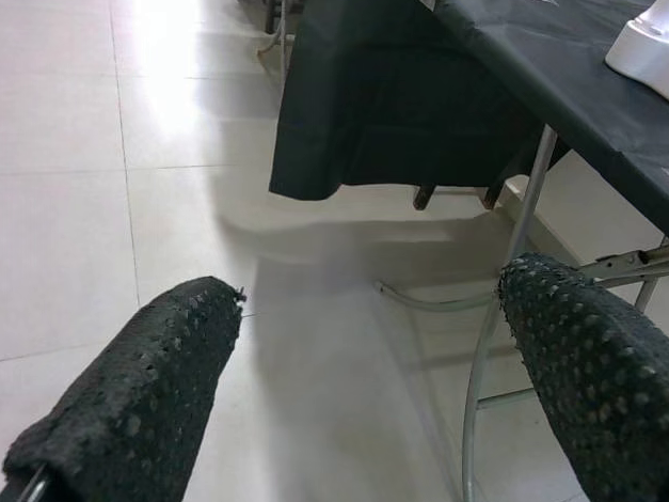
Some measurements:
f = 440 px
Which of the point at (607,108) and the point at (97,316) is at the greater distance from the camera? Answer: point at (97,316)
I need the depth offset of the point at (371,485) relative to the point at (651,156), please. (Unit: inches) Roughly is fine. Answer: 19
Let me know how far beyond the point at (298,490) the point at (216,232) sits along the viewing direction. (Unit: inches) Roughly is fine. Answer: 13
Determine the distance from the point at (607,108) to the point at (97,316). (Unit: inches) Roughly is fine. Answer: 35
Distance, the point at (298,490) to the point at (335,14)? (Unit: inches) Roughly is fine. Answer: 31
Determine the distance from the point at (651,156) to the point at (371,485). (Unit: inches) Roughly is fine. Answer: 27
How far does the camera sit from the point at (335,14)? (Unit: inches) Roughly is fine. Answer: 27
